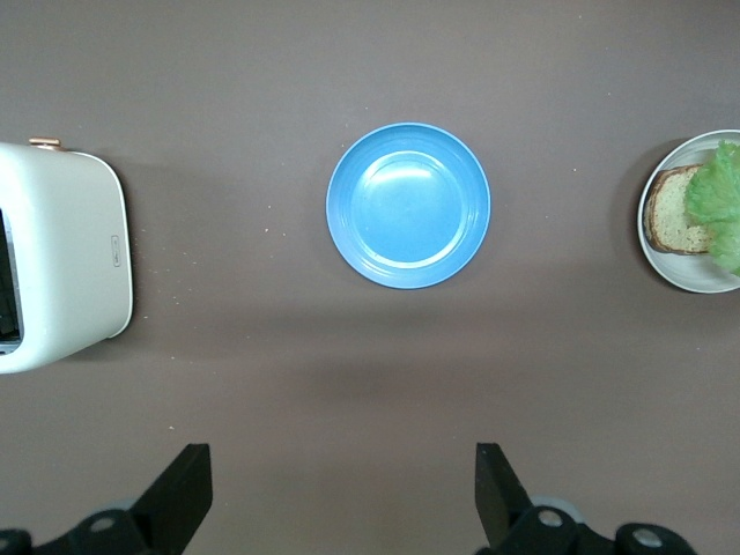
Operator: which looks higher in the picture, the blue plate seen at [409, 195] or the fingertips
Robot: The blue plate seen at [409, 195]
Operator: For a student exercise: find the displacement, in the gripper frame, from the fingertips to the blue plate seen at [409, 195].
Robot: Right by 0.055 meters, up by 0.135 meters and forward by 0.408 meters
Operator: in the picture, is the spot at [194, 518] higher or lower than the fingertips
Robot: Lower
